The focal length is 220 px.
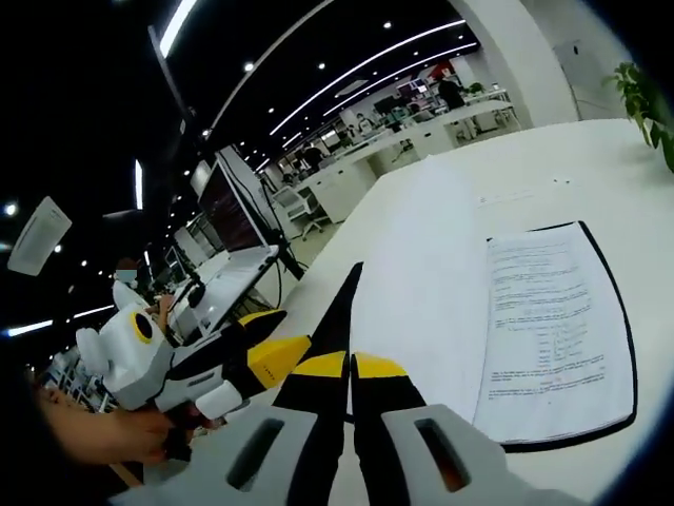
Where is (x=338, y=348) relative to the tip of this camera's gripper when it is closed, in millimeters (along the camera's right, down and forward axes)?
(-15, 78, 204)

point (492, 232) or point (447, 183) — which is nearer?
point (492, 232)

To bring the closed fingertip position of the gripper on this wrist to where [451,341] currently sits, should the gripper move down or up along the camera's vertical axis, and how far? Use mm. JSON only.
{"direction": "down", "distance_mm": 34}

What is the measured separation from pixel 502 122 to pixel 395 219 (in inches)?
183.69

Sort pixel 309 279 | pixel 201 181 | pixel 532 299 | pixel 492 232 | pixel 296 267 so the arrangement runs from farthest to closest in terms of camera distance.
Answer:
pixel 201 181 > pixel 296 267 > pixel 309 279 > pixel 492 232 > pixel 532 299

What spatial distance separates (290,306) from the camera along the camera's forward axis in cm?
53.1

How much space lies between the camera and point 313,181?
2.867m

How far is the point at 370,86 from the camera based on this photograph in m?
4.852

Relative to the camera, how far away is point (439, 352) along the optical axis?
0.739 ft

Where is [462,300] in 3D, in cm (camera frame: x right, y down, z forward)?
(15.5, 5.6, 26.2)

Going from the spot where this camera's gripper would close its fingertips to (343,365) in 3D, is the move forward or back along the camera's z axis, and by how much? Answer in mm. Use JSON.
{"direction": "back", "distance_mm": 33}

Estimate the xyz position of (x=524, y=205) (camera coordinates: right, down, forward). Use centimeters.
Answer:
(35.4, -10.6, 32.4)

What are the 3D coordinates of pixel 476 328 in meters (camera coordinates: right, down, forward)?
(0.153, 0.081, 0.218)

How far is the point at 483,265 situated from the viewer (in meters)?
0.282

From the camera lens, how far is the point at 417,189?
2.250 feet

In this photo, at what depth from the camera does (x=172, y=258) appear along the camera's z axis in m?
1.125

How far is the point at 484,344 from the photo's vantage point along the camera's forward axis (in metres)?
0.196

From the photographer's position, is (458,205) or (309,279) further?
(309,279)

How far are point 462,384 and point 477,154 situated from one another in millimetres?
794

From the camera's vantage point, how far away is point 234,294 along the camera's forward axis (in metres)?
0.431

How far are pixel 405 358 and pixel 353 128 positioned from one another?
6343mm

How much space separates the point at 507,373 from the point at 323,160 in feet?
15.611

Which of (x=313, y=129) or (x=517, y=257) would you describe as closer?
(x=517, y=257)

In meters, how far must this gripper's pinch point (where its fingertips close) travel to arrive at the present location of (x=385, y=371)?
0.044

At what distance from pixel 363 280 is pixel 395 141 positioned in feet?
7.476

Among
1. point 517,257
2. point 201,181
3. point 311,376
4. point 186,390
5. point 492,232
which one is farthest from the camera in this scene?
point 201,181

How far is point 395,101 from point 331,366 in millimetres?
5885
